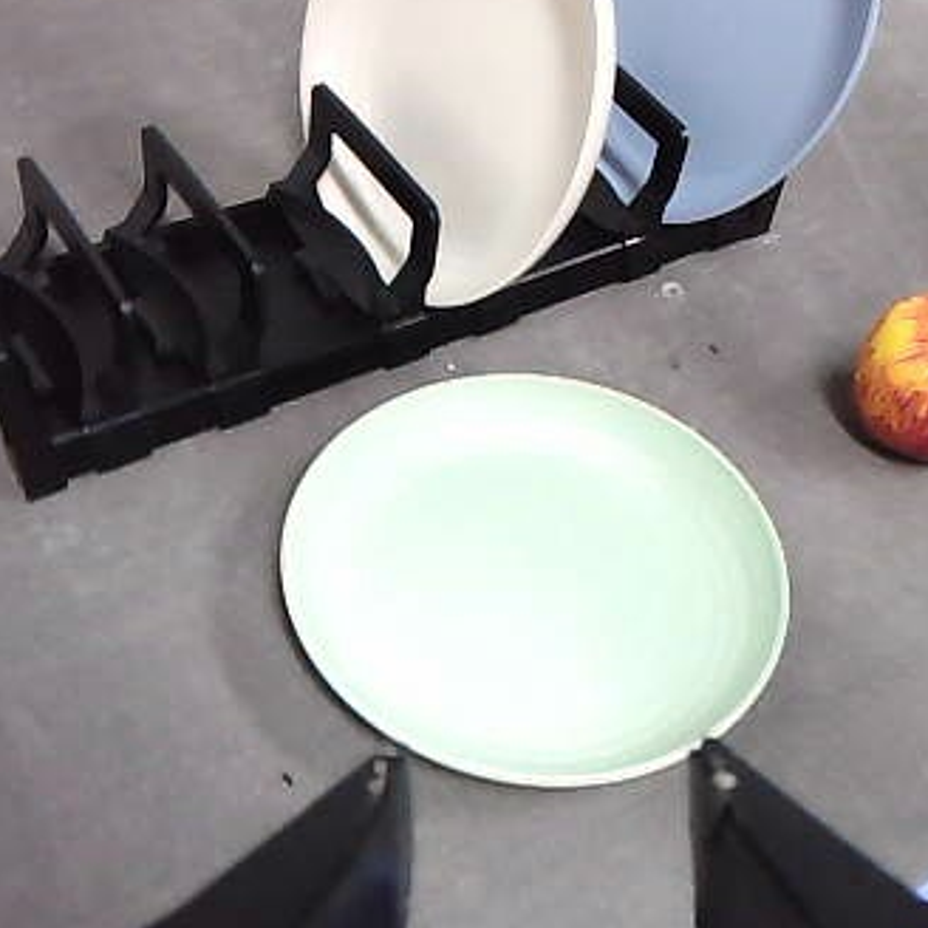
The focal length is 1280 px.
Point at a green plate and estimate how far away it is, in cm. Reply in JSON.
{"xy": [536, 581], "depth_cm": 52.2}
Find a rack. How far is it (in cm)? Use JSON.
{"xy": [171, 323], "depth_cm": 56.2}
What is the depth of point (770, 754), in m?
0.493
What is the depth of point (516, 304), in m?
0.613
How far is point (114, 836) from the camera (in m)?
0.440
